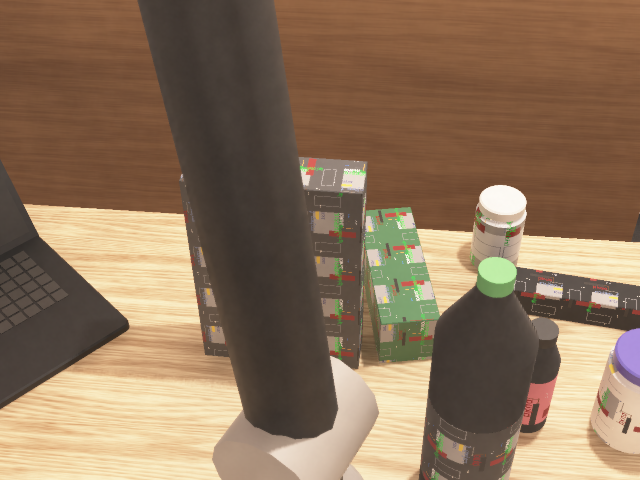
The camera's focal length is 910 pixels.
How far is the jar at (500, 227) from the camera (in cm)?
107.7
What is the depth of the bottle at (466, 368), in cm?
74.8
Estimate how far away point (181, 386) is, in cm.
103.1
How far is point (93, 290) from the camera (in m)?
1.128
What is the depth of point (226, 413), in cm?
100.2
